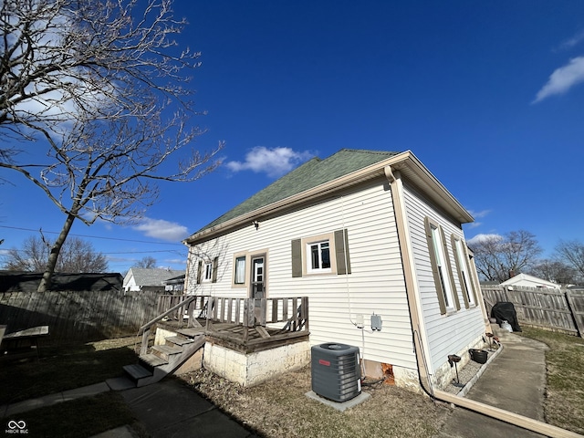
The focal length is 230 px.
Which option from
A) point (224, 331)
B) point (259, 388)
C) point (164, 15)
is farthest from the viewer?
point (224, 331)

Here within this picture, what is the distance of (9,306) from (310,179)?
12.4 metres

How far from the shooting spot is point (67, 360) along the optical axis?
22.6 feet

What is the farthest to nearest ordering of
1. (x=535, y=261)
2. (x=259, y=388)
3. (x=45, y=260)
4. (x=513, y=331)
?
(x=535, y=261) → (x=45, y=260) → (x=513, y=331) → (x=259, y=388)

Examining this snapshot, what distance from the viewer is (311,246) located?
6.82 metres

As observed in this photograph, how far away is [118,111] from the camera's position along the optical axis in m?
4.07

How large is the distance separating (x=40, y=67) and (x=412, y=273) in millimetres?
7176

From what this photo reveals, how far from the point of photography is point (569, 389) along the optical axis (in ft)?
15.2

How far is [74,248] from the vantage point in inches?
1475

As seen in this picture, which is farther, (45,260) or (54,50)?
(45,260)

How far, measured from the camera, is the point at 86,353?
7828 millimetres

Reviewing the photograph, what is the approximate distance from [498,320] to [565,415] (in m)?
9.07

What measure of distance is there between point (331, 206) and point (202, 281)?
7852 millimetres

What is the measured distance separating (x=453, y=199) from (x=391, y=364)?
17.8 feet

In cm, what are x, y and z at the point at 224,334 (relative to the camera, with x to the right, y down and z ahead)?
(-159, 270, 547)

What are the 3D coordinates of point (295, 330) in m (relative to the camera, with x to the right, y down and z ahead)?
(0.09, 3.01, 6.30)

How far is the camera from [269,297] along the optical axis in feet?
25.1

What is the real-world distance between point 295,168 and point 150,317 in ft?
35.5

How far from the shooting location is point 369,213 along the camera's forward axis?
18.5 ft

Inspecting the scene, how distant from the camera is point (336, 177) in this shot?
639 centimetres

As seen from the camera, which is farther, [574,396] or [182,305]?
[182,305]

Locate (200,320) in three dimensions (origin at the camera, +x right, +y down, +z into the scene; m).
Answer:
(-3.18, 3.53, 8.13)

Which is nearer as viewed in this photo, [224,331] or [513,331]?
[224,331]
